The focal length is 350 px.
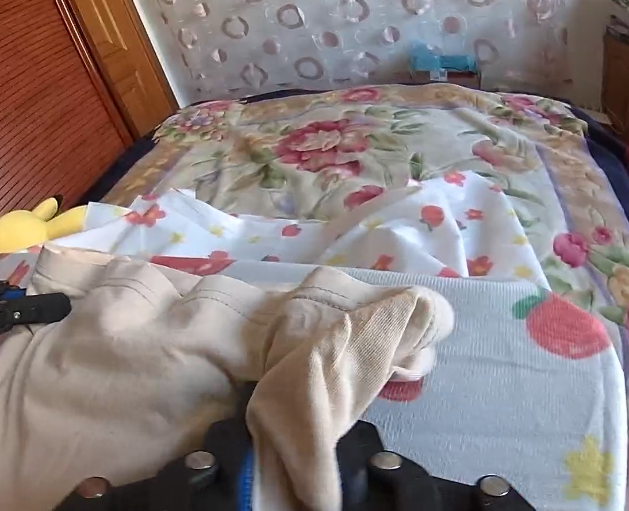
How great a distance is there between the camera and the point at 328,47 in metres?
1.627

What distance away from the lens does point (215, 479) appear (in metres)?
0.068

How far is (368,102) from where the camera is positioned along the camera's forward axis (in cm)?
109.7

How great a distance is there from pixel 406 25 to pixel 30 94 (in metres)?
1.588

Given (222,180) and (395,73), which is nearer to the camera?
(222,180)

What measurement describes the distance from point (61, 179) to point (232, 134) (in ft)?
1.944

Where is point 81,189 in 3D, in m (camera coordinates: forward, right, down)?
(0.993, -0.769, -0.249)

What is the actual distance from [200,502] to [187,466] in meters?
0.010

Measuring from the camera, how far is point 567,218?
1.975 feet

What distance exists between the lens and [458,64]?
4.541 feet

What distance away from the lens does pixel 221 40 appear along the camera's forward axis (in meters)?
1.703

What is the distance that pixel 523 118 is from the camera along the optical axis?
881 mm

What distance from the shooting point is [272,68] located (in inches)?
70.27

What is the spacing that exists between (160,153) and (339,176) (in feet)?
2.175

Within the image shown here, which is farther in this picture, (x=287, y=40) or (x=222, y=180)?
(x=287, y=40)

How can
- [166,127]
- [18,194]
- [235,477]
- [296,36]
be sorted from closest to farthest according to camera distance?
1. [235,477]
2. [18,194]
3. [166,127]
4. [296,36]

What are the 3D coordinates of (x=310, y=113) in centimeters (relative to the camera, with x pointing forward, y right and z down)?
(112.2, -0.9, -47.6)
